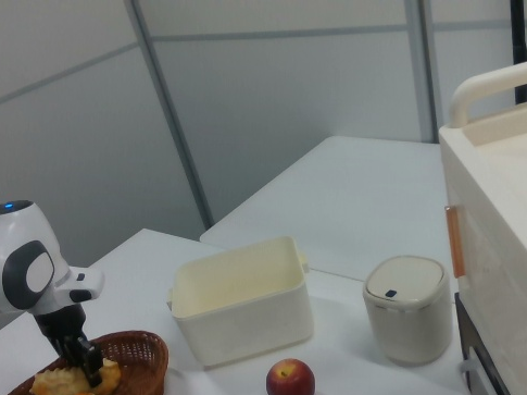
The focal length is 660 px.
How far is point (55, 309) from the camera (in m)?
1.064
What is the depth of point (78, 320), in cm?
110.8
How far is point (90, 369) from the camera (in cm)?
112.5
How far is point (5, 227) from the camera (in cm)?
96.8
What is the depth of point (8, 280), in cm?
92.7
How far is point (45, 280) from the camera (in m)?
0.983
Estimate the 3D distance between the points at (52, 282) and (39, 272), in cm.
8.0
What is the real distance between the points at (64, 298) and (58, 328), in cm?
6.0
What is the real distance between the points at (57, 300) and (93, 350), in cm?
11.0
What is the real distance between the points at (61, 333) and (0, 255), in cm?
20.3
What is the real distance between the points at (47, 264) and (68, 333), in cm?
15.7
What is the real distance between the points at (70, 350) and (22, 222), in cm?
25.4
